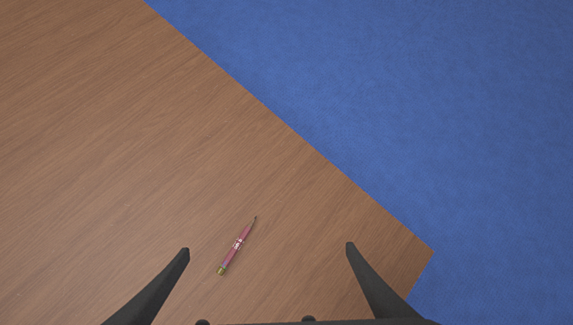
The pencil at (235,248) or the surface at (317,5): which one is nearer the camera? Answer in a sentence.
I'd say the pencil at (235,248).
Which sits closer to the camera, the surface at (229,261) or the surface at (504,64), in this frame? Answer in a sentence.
The closer one is the surface at (229,261).
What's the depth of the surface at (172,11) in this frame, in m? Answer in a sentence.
The camera is 1.66 m from the surface at (172,11).
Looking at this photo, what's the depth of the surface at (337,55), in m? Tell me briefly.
Depth: 1.71 m.
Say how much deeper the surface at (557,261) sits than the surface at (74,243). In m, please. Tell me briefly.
Approximately 1.04 m.
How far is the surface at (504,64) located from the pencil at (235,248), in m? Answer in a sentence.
The distance is about 2.24 m.
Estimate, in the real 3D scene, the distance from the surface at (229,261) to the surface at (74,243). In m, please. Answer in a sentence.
It's about 0.21 m.
